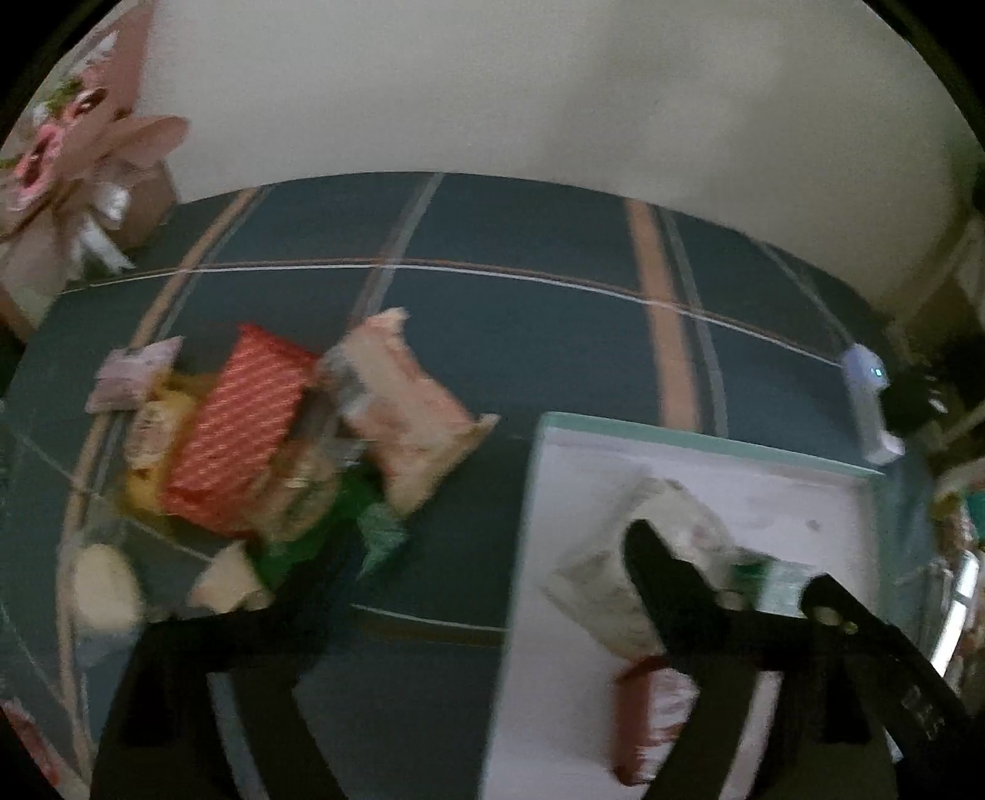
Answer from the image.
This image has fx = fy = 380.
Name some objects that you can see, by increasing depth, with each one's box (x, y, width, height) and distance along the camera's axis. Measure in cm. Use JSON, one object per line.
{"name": "green snack package", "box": [730, 550, 90, 67], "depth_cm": 14.3}
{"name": "brown snack package", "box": [243, 440, 96, 102], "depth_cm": 14.9}
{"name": "green snack package", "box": [251, 464, 156, 126], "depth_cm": 16.0}
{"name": "red snack package", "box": [162, 324, 154, 211], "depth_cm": 18.3}

